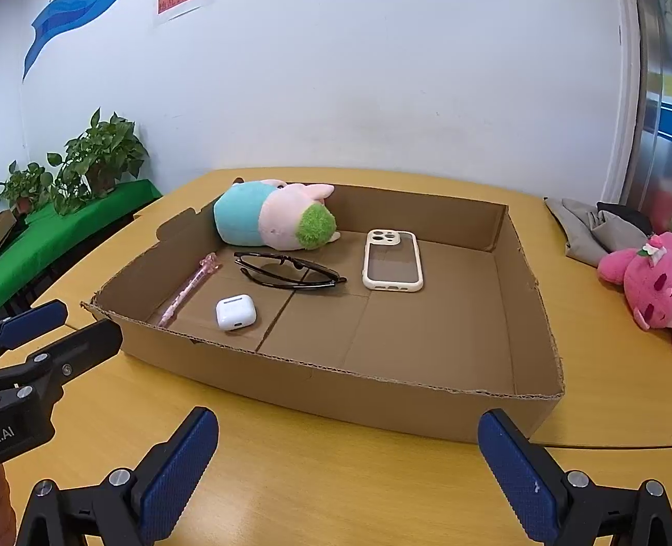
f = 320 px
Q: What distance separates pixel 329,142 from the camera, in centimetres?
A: 89.8 cm
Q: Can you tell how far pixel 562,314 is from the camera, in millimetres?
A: 344 mm
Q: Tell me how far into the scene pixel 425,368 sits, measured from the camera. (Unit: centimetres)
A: 27.9 cm
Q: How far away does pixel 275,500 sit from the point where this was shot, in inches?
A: 7.2 in
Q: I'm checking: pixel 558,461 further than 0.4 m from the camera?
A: No
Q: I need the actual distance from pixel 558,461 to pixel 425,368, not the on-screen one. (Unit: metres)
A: 0.155 m
